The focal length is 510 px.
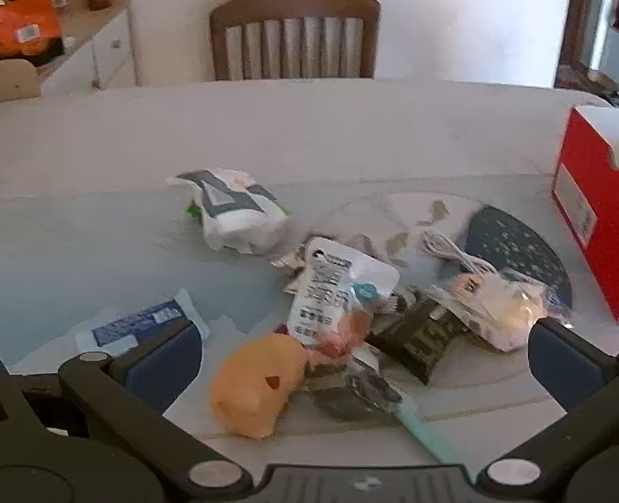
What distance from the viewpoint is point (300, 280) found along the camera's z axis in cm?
38.7

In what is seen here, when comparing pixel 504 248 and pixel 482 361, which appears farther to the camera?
pixel 504 248

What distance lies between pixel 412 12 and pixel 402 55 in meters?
0.130

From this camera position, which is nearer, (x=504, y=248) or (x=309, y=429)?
(x=309, y=429)

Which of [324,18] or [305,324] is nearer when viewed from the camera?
[305,324]

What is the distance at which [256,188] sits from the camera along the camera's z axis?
19.35 inches

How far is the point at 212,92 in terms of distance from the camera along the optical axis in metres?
0.728

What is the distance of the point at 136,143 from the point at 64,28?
2.196 feet

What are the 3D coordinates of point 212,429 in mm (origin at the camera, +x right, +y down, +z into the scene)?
(-66, 118, 319)

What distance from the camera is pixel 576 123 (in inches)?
17.78

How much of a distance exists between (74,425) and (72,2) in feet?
4.667

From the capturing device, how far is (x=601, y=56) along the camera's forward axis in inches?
107.20

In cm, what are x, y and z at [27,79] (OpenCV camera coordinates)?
(-49.3, -27.7, 74.1)

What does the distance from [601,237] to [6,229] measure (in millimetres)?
597

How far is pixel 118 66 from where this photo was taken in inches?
46.38

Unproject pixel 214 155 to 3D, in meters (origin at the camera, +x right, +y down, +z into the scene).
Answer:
(-0.112, -0.110, 0.585)

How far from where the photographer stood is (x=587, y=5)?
8.709ft

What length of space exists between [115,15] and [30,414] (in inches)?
50.46

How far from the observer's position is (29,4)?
2.292 ft

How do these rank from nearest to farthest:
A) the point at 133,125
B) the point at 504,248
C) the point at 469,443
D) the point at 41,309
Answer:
the point at 469,443
the point at 41,309
the point at 504,248
the point at 133,125

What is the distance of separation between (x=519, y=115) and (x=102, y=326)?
61.1 centimetres

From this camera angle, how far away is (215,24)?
114.4 cm

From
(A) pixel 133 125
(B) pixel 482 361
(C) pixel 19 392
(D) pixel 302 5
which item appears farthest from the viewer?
(D) pixel 302 5
